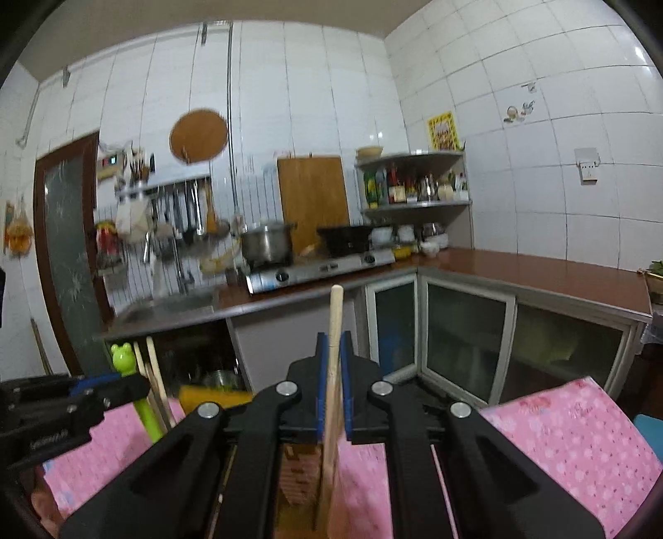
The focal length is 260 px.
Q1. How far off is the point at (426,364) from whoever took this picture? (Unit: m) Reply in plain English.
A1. Approximately 1.30 m.

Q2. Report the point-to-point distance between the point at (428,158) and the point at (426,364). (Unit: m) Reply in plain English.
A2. They're about 1.25 m apart.

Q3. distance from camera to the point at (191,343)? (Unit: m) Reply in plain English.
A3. Roughly 0.91 m.

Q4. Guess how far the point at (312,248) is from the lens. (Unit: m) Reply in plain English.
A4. It's roughly 1.53 m from the lens.

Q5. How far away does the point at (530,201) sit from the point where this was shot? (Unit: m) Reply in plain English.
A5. Depth: 1.04 m.

